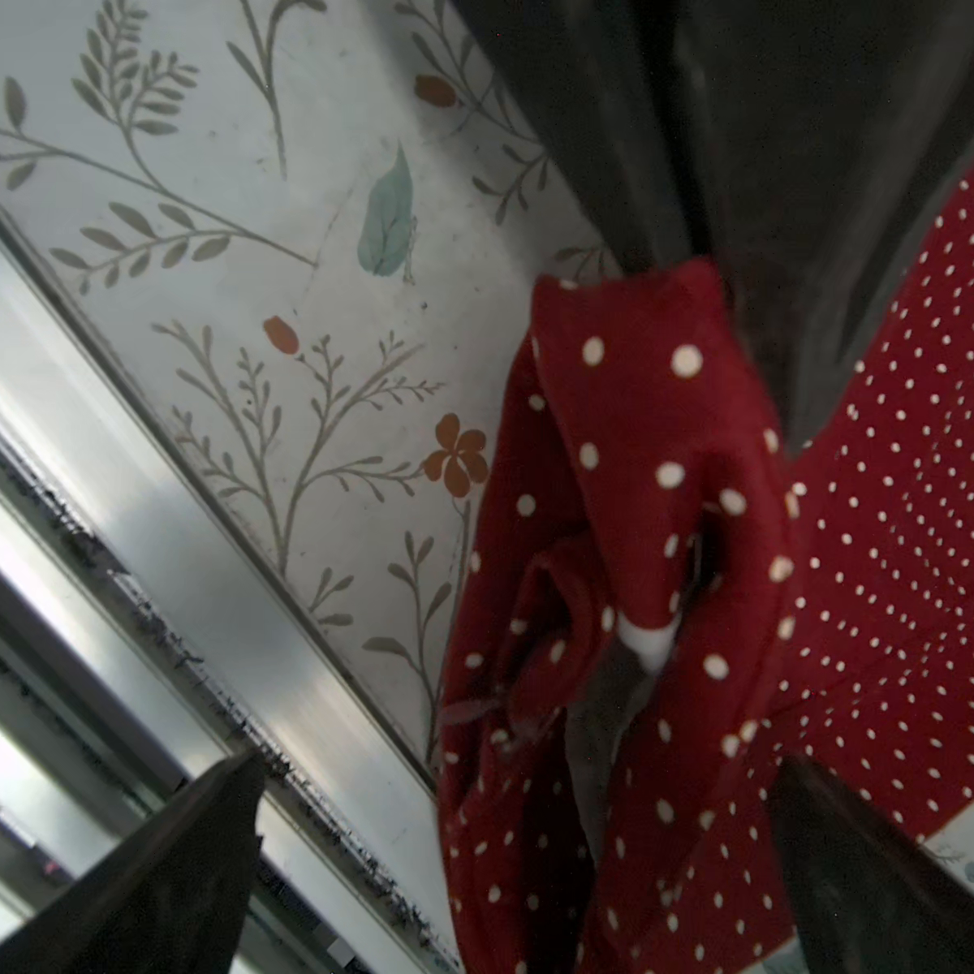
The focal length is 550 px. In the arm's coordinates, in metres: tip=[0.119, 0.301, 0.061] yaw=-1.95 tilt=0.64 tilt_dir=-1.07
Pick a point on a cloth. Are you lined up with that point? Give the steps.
Cloth: at (941, 586)
Going straight down, the gripper lands at: (442, 686)
Error right in the image: about 0.220 m
Error up in the image: about 0.011 m
Image right, in the arm's axes = (cos(yaw), sin(yaw)) = (cos(-1.95), sin(-1.95)) = (-0.370, -0.929)
Image up, in the arm's axes = (-sin(yaw), cos(yaw)) = (0.929, -0.370)
Move = error right * image right + error up * image up = 0.220 * (-0.370, -0.929) + 0.011 * (0.929, -0.370) = (-0.071, -0.208) m
Goal = tip + move = (0.119, 0.301) + (-0.071, -0.208) = (0.048, 0.093) m
Distance to move = sqrt((-0.071)^2 + (-0.208)^2) = 0.220 m
Lined up (within 0.02 m)? 0.220 >= 0.02, so no
